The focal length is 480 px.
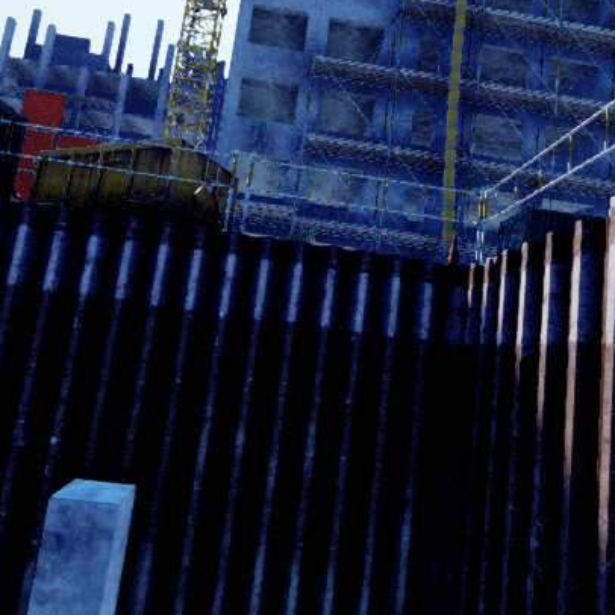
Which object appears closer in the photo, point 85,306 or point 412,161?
point 85,306

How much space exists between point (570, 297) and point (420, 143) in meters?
27.2

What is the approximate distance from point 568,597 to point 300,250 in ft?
16.5

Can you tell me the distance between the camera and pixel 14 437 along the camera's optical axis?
21.8 ft

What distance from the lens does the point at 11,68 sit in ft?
160

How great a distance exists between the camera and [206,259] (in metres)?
7.17

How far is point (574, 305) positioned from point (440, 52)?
24.8 m

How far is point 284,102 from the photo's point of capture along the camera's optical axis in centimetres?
2690

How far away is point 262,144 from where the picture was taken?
2358 centimetres

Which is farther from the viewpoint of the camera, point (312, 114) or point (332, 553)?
point (312, 114)

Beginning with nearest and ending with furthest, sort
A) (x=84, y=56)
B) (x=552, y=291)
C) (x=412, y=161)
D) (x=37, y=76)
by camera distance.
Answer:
(x=552, y=291), (x=412, y=161), (x=37, y=76), (x=84, y=56)

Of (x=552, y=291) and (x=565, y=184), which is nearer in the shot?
(x=552, y=291)

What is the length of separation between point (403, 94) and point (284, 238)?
985 centimetres

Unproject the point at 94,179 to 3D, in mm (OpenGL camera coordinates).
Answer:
(-3973, 2411, -8885)

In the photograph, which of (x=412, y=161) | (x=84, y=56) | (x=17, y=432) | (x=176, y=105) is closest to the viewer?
(x=17, y=432)

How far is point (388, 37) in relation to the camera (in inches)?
972

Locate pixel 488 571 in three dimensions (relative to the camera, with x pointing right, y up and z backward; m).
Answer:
(2.14, -3.10, -5.93)

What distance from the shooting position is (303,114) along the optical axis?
23904mm

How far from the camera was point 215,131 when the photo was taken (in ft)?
197

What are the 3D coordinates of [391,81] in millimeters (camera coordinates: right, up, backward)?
(4192, 11383, -23706)

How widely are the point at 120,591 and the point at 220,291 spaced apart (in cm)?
428

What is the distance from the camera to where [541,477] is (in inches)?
200

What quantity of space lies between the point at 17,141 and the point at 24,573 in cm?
834
